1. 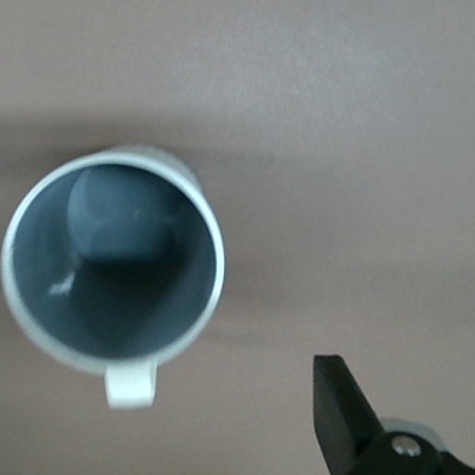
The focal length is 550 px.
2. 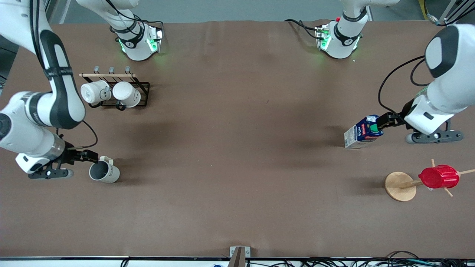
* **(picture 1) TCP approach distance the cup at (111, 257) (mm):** 133
